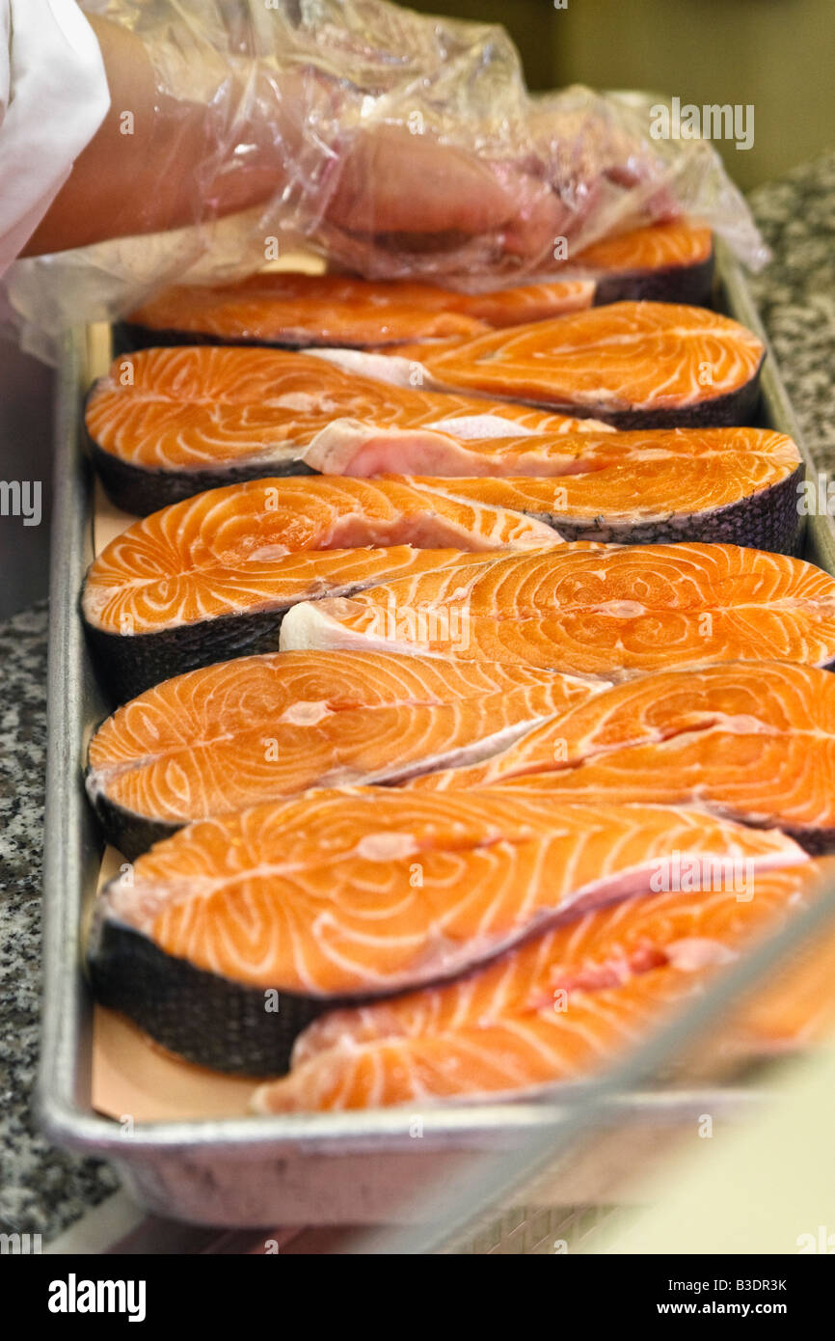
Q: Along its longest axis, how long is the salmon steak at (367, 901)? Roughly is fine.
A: About 8in
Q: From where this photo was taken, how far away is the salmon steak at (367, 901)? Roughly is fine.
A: About 22in
